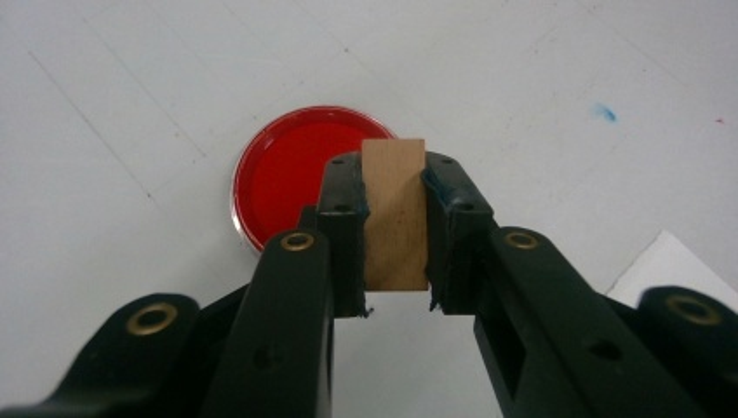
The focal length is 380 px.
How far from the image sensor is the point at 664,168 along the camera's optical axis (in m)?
0.19

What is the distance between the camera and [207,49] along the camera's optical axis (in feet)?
0.63

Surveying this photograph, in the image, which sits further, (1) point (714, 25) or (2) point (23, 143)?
(1) point (714, 25)

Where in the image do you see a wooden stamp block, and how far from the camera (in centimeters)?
(394, 213), 10.0 centimeters

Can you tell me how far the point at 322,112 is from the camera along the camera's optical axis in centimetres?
16.9

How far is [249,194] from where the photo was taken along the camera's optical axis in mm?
159

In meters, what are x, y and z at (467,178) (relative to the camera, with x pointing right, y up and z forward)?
(0.025, 0.008, 0.095)

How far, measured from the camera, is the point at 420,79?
0.19 metres

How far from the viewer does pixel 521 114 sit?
19.1 centimetres

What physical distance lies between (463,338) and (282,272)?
11.5 centimetres

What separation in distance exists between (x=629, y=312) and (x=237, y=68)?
0.19 meters

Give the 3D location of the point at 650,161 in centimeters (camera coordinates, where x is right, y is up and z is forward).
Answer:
(14.0, 2.4, 18.6)

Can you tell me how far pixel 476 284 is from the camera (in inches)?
3.36

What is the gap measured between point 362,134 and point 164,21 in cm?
12.6

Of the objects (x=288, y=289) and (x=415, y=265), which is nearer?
(x=288, y=289)

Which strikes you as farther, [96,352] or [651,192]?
[651,192]

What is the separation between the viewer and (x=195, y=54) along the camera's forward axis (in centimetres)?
19.2

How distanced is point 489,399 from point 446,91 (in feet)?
0.47
